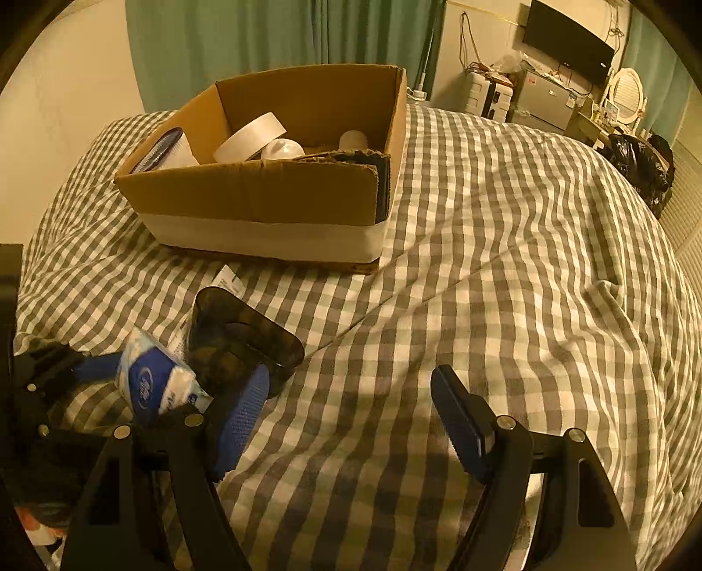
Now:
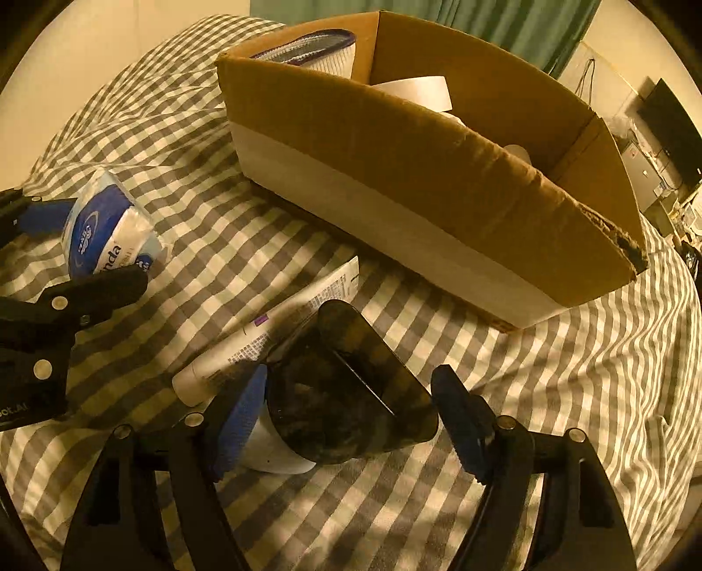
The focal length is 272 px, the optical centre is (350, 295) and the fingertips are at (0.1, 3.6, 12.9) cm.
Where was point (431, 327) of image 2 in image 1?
[301, 291]
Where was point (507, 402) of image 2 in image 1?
[379, 321]
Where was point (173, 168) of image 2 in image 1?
[116, 255]
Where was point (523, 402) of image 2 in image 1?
[396, 318]
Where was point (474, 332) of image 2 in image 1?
[338, 282]
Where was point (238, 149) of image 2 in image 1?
[148, 228]
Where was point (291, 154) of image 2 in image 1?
[178, 219]
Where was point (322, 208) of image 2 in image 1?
[211, 245]
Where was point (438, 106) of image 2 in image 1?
[270, 136]
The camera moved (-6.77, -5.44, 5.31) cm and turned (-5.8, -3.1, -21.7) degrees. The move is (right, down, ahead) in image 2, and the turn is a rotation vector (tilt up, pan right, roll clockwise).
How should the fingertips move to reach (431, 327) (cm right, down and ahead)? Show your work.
Same point in image 1: (301, 291)
Lens distortion: small
With the camera's turn undone = (301, 291) rotated by (5.8, 3.1, 21.7) degrees = (325, 249)
Disparity in x = 325 - 431 = -106 px
Pixels from centre = 325 - 350 = -25 px
Depth = (focal length * move right - pixels from centre * move ahead) / disparity = (272 * (-6.77) - (-25) * 5.31) / (-106) = (-1841.44 - (-132.75)) / (-106) = -1708.69 / (-106) = 16.1 cm
Right of the camera = (x - centre x) * depth / focal length = (431 - 350) * 16.1 / 272 = 4.8 cm
Down from the camera = (y - centre y) * depth / focal length = (327 - 295) * 16.1 / 272 = 1.9 cm
Offset = (right, down, depth) - fingertips = (4.8, 1.9, 16.1) - (0.1, 3.6, 12.9) = (4.7, -1.7, 3.2) cm
Would closing now pinch that exact spot? no
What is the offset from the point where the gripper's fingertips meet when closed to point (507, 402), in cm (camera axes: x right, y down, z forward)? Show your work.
Same point in image 1: (379, 321)
Lens distortion: too large to triangulate
Depth ≈ 13.1 cm
Right of the camera ≈ 9.2 cm
Down from the camera ≈ 6.3 cm
Offset = (right, down, depth) - fingertips = (9.2, 6.3, 13.1) - (0.1, 3.6, 12.9) = (9.1, 2.7, 0.2) cm
Would closing now pinch that exact spot? no
